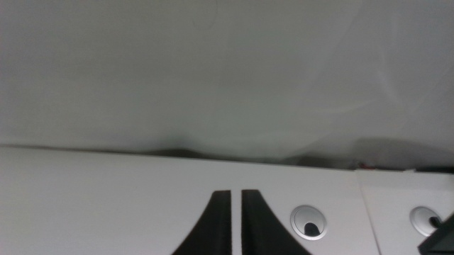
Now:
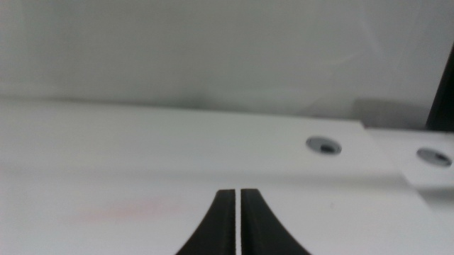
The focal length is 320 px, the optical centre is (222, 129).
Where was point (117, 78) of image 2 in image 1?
[83, 131]
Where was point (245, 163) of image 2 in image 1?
out of view
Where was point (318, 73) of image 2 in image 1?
[318, 121]
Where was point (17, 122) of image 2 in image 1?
out of view
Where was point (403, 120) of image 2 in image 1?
[409, 155]
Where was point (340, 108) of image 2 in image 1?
[339, 148]
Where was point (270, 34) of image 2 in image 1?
[261, 91]
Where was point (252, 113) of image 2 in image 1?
[239, 154]
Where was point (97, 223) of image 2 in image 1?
out of view
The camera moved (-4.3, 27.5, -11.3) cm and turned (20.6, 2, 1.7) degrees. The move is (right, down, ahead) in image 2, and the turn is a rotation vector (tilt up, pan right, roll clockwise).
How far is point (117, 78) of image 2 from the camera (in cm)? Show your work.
Same point in image 1: (83, 131)
Lens distortion: small
Corrected for the turn = (83, 131) rotated by (-20.6, -2, -1.7) degrees = (60, 258)
Disparity in y = 258 - 78 = 180 px
Pixels from centre = 258 - 129 = 129 px
Depth = (focal length * move down - pixels from centre * move ahead) / disparity = (320 * 27.5 - 129 * (-11.3)) / 180 = (8800 - (-1457.7)) / 180 = 10257.7 / 180 = 57.0 cm
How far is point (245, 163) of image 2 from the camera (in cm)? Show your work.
Same point in image 1: out of view, so can't triangulate
Depth by eye: about 45.7 cm
